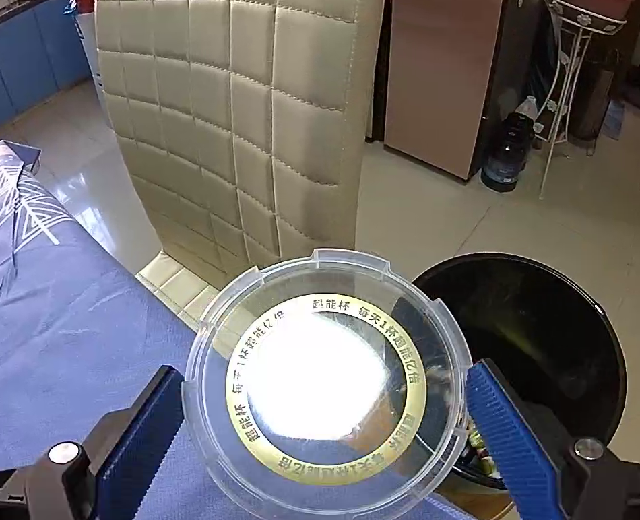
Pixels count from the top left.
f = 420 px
Taking depth into account, the spot at pixel (292,307) and the blue patterned cloth at (10,310) are 26.7 cm apart.
Of the blue patterned cloth at (10,310) and the spot at pixel (418,108), the one with the larger depth is the spot at pixel (418,108).
Relative to the camera, the spot at pixel (385,81) is deeper than the spot at pixel (292,307) by 131.2 cm.
Along the camera's viewing axis, the cream quilted chair at (232,81) is 33.7 cm out.
